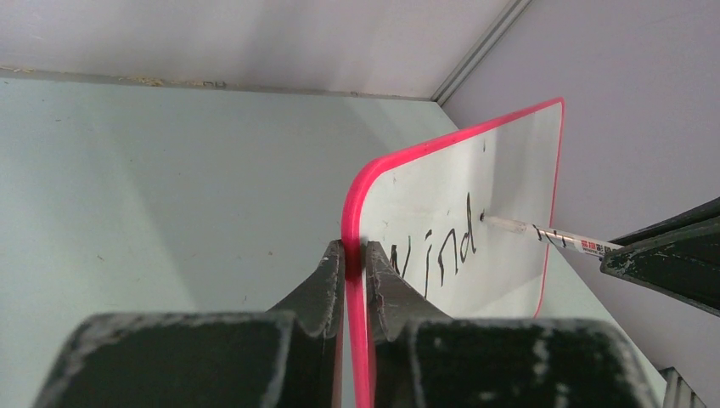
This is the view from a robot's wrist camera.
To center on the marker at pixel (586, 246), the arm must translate right.
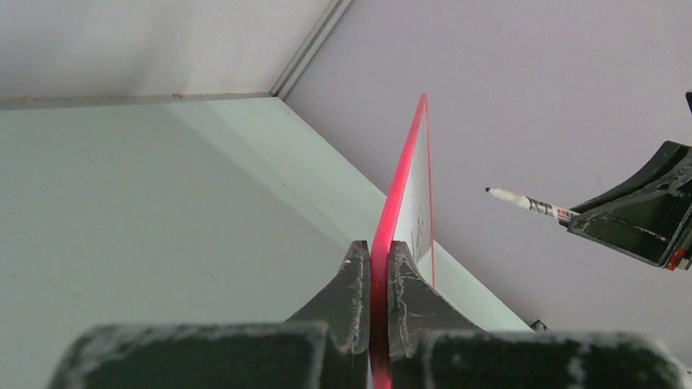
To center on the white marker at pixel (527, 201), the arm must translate right.
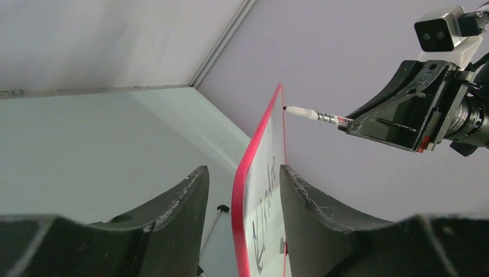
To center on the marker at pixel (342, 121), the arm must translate right.
